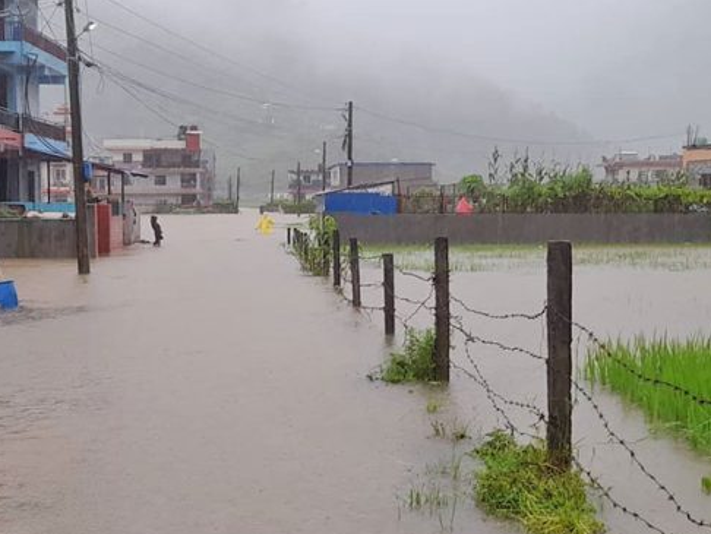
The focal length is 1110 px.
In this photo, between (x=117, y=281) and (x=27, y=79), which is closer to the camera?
(x=117, y=281)

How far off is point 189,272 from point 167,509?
22.8 meters

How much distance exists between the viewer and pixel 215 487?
7.25m

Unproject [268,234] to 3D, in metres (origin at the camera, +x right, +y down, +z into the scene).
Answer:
(-4.62, -1.70, 58.34)

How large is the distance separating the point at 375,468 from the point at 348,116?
6177 centimetres

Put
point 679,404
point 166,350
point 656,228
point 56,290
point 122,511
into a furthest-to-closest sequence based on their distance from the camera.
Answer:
point 656,228, point 56,290, point 166,350, point 679,404, point 122,511

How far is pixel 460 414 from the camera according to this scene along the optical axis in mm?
9525

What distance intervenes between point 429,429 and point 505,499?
2.33 m

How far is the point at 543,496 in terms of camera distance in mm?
6607

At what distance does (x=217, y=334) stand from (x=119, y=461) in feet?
25.7

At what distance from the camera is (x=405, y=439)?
341 inches

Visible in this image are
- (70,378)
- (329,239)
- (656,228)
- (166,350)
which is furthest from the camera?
(656,228)

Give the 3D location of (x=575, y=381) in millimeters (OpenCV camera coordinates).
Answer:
(2139, 1117, 11142)

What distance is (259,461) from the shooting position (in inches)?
316

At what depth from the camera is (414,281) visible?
24.0 m

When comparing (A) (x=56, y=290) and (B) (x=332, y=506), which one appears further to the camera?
(A) (x=56, y=290)

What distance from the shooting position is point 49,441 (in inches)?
341

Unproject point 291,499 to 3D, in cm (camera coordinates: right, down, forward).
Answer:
(-40, 146, 697)

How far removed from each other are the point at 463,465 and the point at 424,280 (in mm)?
13744

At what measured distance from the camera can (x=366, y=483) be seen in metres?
7.36

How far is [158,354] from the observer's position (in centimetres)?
1371

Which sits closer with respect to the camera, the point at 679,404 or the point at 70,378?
the point at 679,404

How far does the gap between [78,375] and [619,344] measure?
5.70m
